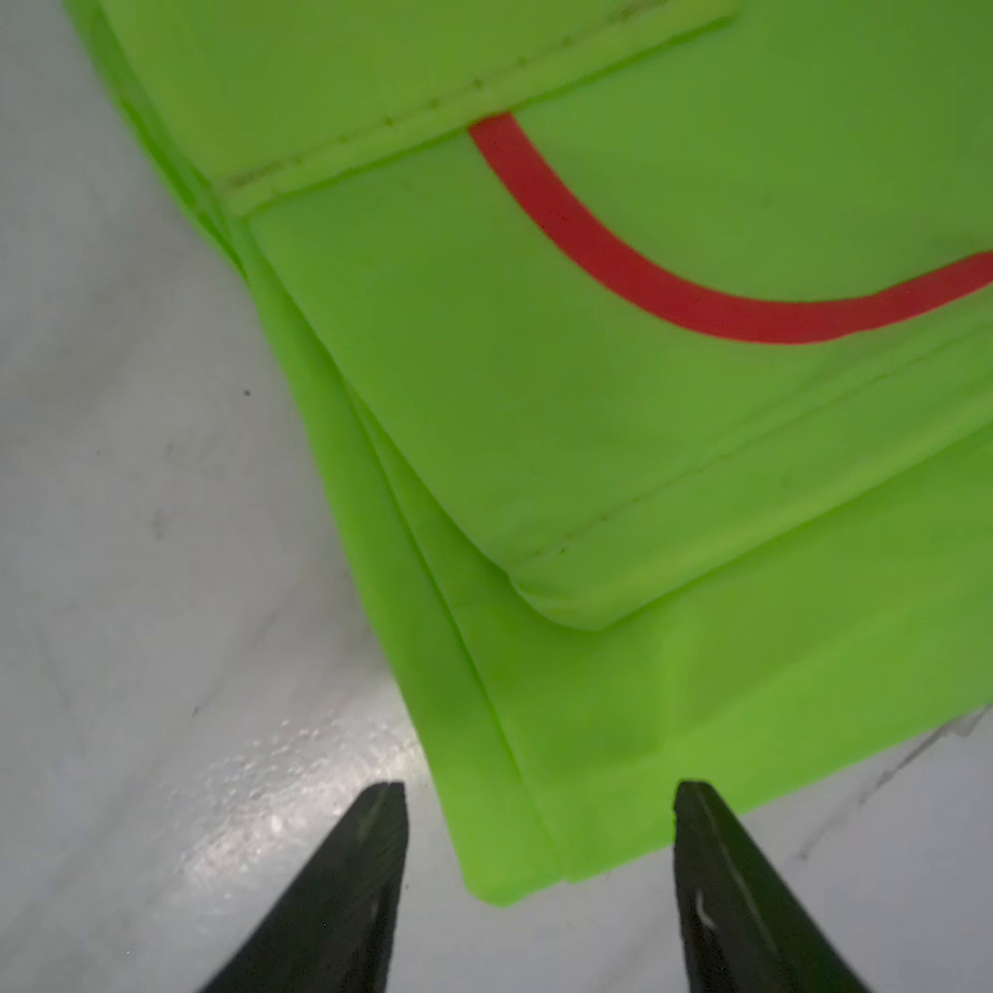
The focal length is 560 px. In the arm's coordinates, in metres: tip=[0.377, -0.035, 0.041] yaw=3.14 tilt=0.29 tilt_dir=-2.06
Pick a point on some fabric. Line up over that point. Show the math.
Fabric: at (705, 556)
Spot straight below the gripper: (540, 775)
Offset right in the picture ≈ 0.029 m
Offset up in the picture ≈ 0.039 m
Picture right, in the arm's axes = (cos(yaw), sin(yaw)) = (cos(3.14), sin(3.14)) = (-1.000, 0.002)
Picture up, in the arm's axes = (-sin(yaw), cos(yaw)) = (-0.002, -1.000)
Move = offset right × picture right + offset up × picture up = 0.029 × (-1.000, 0.002) + 0.039 × (-0.002, -1.000) = (-0.029, -0.039) m
Goal = tip + move = (0.377, -0.035) + (-0.029, -0.039) = (0.348, -0.074) m
Distance to move = √((-0.029)² + (-0.039)²) = 0.049 m
Lined up to begin with (within 0.02 m)? 0.049 ≥ 0.02, so no
